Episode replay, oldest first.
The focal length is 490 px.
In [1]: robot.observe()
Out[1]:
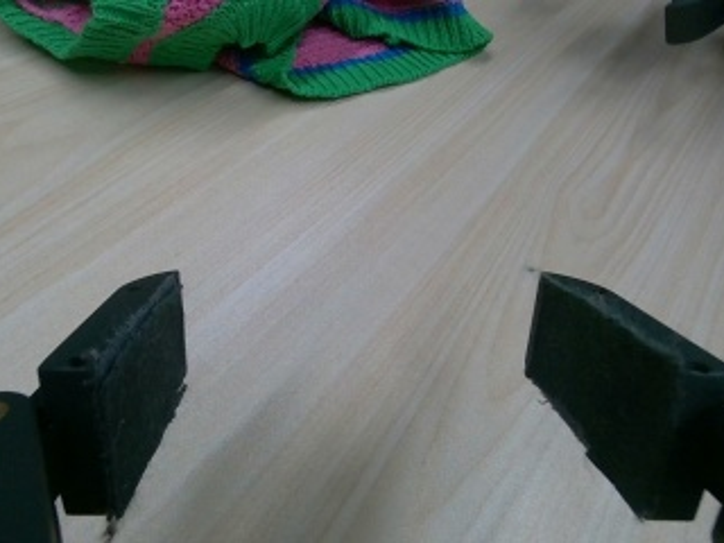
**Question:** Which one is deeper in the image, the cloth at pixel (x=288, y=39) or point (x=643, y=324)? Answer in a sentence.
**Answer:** From the camera's viewpoint, the farther of point (x=643, y=324) and the cloth at pixel (x=288, y=39) is the cloth at pixel (x=288, y=39).

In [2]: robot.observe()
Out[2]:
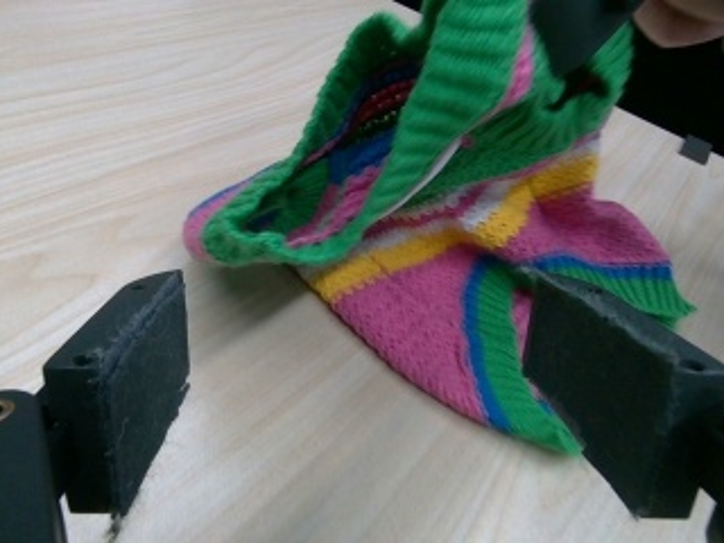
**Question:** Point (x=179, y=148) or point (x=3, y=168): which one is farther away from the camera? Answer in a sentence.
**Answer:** Comparing point (x=179, y=148) with point (x=3, y=168), the object at greater depth is point (x=179, y=148).

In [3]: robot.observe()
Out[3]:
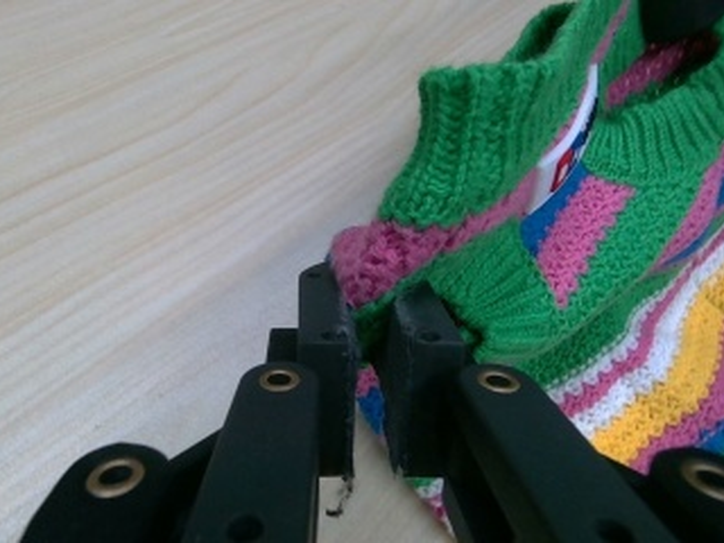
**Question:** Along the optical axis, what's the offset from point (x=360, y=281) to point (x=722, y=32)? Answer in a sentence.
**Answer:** The front-to-back separation from point (x=360, y=281) back to point (x=722, y=32) is 3.7 centimetres.

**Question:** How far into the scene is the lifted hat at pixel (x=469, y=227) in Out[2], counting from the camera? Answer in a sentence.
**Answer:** Looking through the camera, the lifted hat at pixel (x=469, y=227) in Out[2] is about 22.1 centimetres away.

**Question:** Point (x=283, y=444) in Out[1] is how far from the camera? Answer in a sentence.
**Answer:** Point (x=283, y=444) in Out[1] lies at roughly 12.8 centimetres from the camera.

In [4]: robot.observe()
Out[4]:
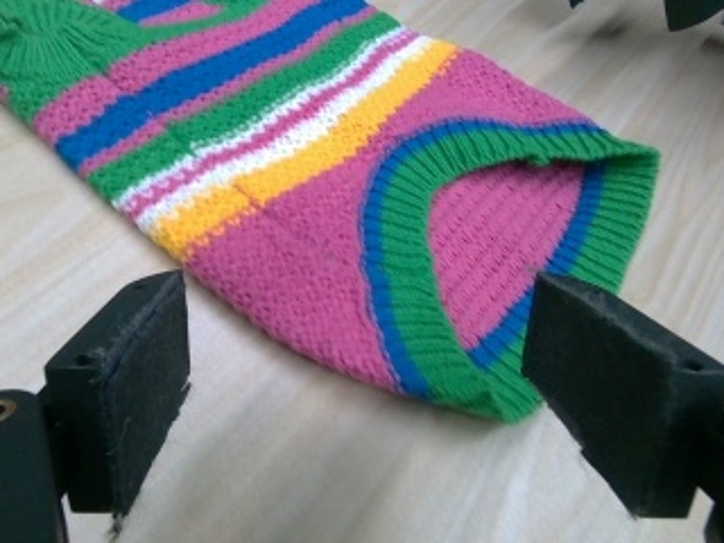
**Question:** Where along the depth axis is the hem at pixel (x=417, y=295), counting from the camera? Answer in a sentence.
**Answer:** Relative to the camera, the hem at pixel (x=417, y=295) sits at a depth of 15.1 centimetres.

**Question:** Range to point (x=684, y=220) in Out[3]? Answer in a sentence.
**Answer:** In camera coordinates, point (x=684, y=220) in Out[3] has a depth of 13.4 centimetres.

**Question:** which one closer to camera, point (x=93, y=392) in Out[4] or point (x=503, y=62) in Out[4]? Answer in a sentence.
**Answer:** Between point (x=93, y=392) in Out[4] and point (x=503, y=62) in Out[4], the one closer to the camera is point (x=93, y=392) in Out[4].

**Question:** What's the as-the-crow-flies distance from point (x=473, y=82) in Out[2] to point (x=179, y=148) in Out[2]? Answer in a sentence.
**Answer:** The distance from point (x=473, y=82) in Out[2] to point (x=179, y=148) in Out[2] is 18.5 centimetres.

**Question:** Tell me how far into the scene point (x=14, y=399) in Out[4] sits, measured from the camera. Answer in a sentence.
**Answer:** The z-distance from the camera to point (x=14, y=399) in Out[4] is 6.0 centimetres.

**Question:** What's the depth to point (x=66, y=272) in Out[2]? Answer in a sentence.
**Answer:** The distance from the camera to point (x=66, y=272) in Out[2] is 17.6 centimetres.

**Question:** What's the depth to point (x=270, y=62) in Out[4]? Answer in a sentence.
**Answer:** The distance between the lens and point (x=270, y=62) in Out[4] is 19.6 centimetres.

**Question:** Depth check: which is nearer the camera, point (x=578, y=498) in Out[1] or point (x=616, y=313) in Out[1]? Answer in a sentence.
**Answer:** Point (x=578, y=498) in Out[1] and point (x=616, y=313) in Out[1] differ in depth, and the closer of them is point (x=616, y=313) in Out[1].

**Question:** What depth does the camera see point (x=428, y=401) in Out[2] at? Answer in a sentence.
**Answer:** The camera is separated from point (x=428, y=401) in Out[2] by 18.2 centimetres.

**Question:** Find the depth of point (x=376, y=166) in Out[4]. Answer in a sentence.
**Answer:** The camera sees point (x=376, y=166) in Out[4] at a depth of 18.0 centimetres.

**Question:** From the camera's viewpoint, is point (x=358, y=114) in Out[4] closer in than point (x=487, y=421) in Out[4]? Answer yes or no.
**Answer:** no

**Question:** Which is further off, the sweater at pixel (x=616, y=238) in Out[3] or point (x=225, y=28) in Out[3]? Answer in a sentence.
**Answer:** Of the pair the sweater at pixel (x=616, y=238) in Out[3] and point (x=225, y=28) in Out[3], the one farther out is point (x=225, y=28) in Out[3].

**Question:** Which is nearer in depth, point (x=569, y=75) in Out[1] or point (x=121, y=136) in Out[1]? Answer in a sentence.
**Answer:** Of point (x=569, y=75) in Out[1] and point (x=121, y=136) in Out[1], the shallower in depth is point (x=121, y=136) in Out[1].

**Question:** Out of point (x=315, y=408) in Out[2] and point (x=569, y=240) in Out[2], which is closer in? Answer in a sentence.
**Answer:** Point (x=315, y=408) in Out[2] and point (x=569, y=240) in Out[2] differ in depth, and the closer of them is point (x=315, y=408) in Out[2].

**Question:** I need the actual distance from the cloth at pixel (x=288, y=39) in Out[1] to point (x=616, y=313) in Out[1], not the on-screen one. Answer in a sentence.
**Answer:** From the cloth at pixel (x=288, y=39) in Out[1] to point (x=616, y=313) in Out[1] it is 19.3 centimetres.

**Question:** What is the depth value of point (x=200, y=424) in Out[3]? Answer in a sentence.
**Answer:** From where the picture was taken, point (x=200, y=424) in Out[3] is about 14.7 centimetres away.

